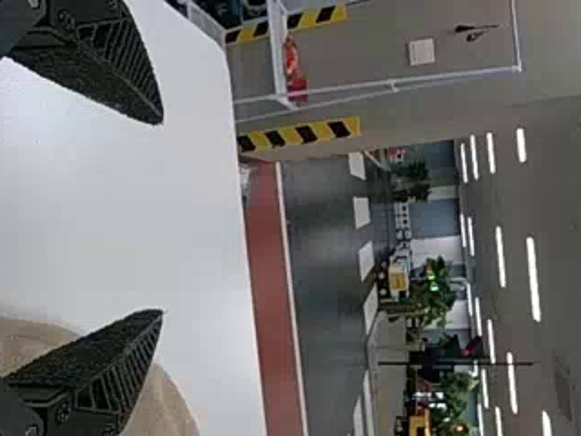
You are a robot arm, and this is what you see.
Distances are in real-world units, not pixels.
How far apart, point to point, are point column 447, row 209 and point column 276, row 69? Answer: 9.16 m
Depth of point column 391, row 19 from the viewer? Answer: 2.06 m
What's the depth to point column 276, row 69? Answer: 1.92 m
